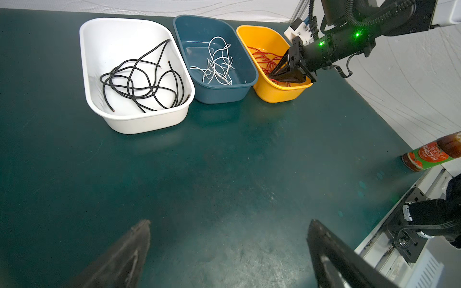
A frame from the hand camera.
Query: what's the forward distance to the ribbed black conduit hose near [392, 13] from the fingertips along the tool axis
Result: Around 22.8 cm forward.
Query: How big is the sideways gap from the hand to the ribbed black conduit hose near [392, 13], and which way?
Result: Roughly 25.2 cm to the right.
Query: wrist camera: gripper needs up or down to point at the ribbed black conduit hose near [392, 13]?
Result: It's up.
